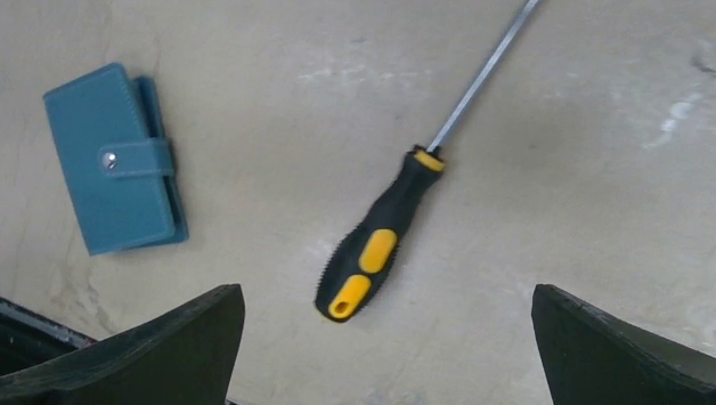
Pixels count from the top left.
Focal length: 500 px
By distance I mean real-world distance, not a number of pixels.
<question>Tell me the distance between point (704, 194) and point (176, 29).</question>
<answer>They're about 29.0 cm apart.</answer>
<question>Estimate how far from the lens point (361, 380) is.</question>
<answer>Roughly 28.7 cm from the viewpoint.</answer>
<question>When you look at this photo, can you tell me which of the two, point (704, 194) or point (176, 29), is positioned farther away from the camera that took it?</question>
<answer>Point (176, 29) sits farther back.</answer>
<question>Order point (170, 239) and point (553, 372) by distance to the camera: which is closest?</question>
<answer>Pretty sure it's point (553, 372).</answer>
